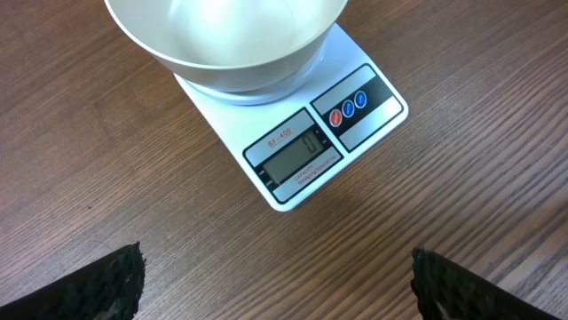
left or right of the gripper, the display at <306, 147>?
Right, judging by the image.
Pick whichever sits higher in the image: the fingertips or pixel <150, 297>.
In the image, the fingertips appear higher than pixel <150, 297>.
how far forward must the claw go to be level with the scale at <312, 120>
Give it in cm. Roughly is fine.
Around 17 centimeters forward.
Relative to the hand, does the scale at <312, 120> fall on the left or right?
I'd say right.
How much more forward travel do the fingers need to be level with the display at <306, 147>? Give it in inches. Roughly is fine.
Approx. 6 inches.
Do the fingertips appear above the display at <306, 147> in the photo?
No.
